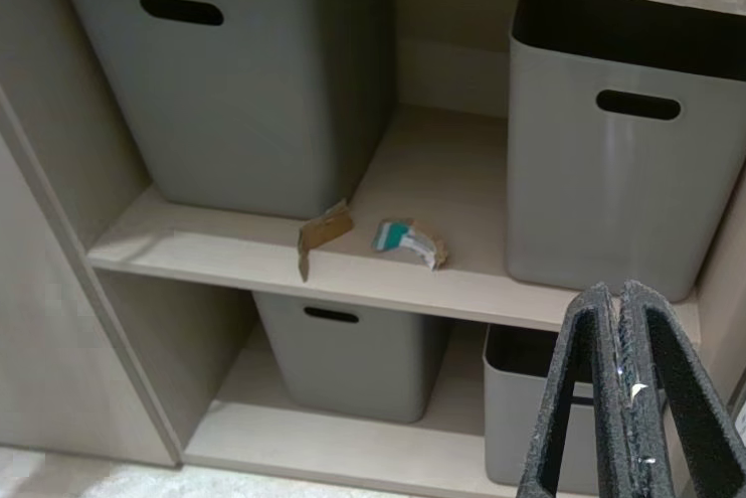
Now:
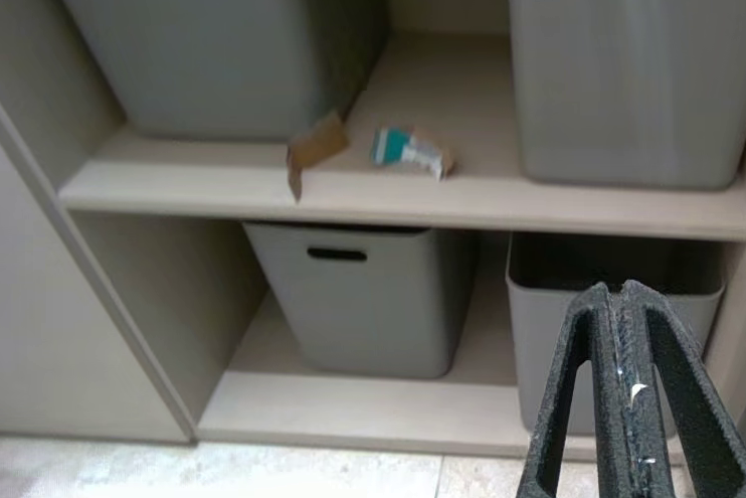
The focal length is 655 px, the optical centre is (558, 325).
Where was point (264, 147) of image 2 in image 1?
[276, 222]
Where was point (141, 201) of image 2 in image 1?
[162, 267]
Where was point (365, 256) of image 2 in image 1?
[357, 318]
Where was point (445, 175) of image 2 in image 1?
[438, 267]
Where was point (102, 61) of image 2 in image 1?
[138, 140]
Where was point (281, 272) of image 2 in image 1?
[277, 324]
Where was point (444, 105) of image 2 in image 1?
[441, 192]
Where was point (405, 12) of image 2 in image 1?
[412, 91]
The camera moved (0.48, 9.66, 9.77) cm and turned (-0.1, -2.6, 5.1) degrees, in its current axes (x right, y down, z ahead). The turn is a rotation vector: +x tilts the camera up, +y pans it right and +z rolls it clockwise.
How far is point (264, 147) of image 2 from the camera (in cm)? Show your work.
Match in image 1: (276, 222)
Lens distortion: small
Without the rotation = (276, 222) rotated by (0.1, 2.6, -5.1) degrees = (303, 246)
Parallax in y = 246 − 147 = 99 px
Pixels from centre = 246 − 325 = -79 px
Depth = (focal length × move down − pixels from centre × move ahead) / parallax = (655 × 9.66 − (-79) × 9.77) / 99 = (6327.3 − (-771.83)) / 99 = 7099.13 / 99 = 71.7 cm
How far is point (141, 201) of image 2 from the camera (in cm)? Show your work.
Match in image 1: (162, 267)
Lens distortion: small
Without the rotation = (162, 267) rotated by (0.1, 2.6, -5.1) degrees = (198, 301)
Parallax in y = 301 − 201 = 100 px
Pixels from centre = 301 − 325 = -24 px
Depth = (focal length × move down − pixels from centre × move ahead) / parallax = (655 × 9.66 − (-24) × 9.77) / 100 = (6327.3 − (-234.48)) / 100 = 6561.78 / 100 = 65.6 cm
